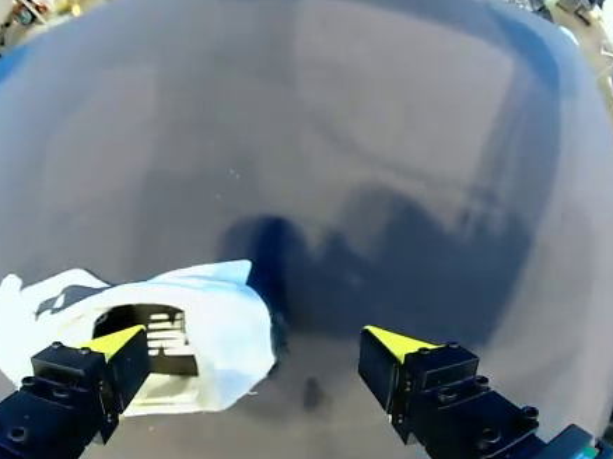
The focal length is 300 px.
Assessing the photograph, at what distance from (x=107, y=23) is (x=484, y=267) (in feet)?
1.619

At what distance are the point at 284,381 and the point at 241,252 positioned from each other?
0.109 m

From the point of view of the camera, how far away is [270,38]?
242 mm

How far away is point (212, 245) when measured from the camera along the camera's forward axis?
0.220 metres

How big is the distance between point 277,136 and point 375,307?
156mm

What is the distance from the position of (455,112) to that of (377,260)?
16.5 cm

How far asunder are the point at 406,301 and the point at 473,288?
0.069 meters

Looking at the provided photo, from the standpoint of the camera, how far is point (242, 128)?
9.08 inches

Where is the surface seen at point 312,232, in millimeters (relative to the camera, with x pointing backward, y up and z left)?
(-225, -3, -5)

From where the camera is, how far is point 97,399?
0.054m

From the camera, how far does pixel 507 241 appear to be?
236 millimetres

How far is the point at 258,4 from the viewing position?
0.247m

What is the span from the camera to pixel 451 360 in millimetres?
72

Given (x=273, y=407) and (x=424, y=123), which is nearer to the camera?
(x=273, y=407)

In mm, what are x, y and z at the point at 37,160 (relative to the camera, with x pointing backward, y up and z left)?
(-214, 75, 287)

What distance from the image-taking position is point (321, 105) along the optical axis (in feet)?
0.778

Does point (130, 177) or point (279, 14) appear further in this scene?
point (279, 14)

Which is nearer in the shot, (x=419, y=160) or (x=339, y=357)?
(x=339, y=357)

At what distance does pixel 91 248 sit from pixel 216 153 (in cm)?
14.2

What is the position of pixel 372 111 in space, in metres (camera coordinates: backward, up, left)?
(-0.240, 0.101, -0.061)

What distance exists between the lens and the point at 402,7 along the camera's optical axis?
25.9 centimetres
